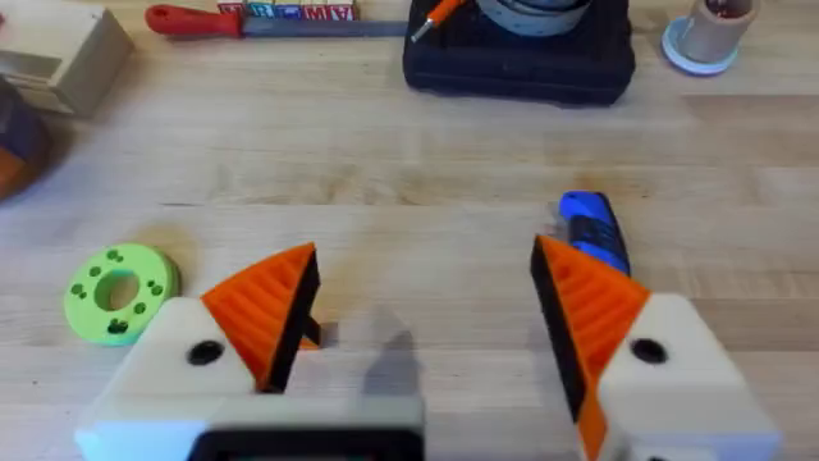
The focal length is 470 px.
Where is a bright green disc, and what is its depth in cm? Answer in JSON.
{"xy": [109, 327], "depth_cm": 38.6}
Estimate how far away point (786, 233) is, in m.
0.445
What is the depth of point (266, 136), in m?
0.490
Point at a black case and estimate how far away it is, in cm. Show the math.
Location: (470, 58)
Edges: (405, 52), (632, 52)
Span in pixels = 632 − 405 = 227 px
Physical span ≈ 22.3 cm
Depth = focal length × physical span ÷ span in pixels = 470 × 22.3 ÷ 227 = 46.2 cm
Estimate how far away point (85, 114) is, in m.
0.494
